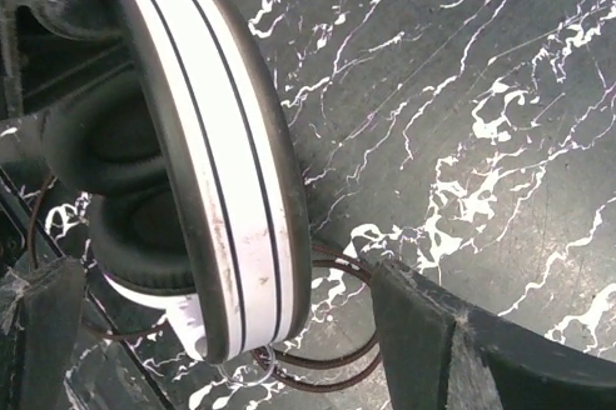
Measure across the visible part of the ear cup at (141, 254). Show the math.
Physical span ≈ 5.5 cm
Edge pixels: (131, 194), (148, 294)
Span in pixels = √((148 - 131)² + (294 - 194)²) = 101 px
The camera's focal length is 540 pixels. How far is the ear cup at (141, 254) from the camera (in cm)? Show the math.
Distance from the camera = focal length × physical span / span in pixels = 540 × 5.5 / 101 = 29.4 cm
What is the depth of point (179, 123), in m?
0.144
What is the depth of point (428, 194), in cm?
37.9
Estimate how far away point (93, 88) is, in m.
0.238
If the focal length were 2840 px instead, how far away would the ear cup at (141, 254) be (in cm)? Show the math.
Distance from the camera = focal length × physical span / span in pixels = 2840 × 5.5 / 101 = 154.7 cm
